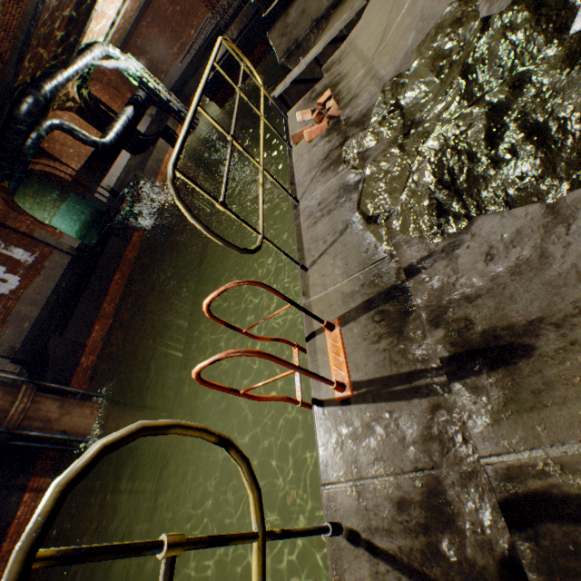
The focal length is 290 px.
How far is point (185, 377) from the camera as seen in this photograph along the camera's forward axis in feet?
39.2

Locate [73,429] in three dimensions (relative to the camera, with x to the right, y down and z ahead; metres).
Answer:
(-5.33, 3.41, 7.12)

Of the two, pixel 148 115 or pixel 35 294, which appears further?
pixel 148 115

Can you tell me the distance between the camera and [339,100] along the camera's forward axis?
3.36 meters

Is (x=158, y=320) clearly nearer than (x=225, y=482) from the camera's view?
No

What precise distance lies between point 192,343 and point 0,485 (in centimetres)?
687

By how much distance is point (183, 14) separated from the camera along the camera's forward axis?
70.5 feet

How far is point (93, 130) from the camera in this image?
17484 millimetres

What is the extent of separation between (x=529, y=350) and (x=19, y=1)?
1128cm

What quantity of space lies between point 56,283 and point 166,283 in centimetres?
422

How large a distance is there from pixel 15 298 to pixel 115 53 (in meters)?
13.5

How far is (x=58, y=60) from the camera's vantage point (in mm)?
11242

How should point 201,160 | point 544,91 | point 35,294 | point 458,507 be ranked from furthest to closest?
point 201,160
point 35,294
point 544,91
point 458,507

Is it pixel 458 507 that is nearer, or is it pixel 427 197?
pixel 458 507

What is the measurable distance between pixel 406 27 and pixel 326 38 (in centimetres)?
190

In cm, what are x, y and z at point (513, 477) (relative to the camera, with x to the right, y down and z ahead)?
(80, 67, 104)

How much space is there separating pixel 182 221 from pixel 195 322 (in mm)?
6280

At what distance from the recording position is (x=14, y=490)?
7129 millimetres

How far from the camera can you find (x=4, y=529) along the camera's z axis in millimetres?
6758

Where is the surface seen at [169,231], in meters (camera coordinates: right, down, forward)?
(-6.50, -3.19, 15.58)

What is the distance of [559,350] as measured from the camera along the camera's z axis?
1.09m

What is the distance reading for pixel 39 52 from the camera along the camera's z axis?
394 inches

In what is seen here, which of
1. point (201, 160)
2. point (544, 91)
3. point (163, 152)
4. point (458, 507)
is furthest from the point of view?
point (201, 160)
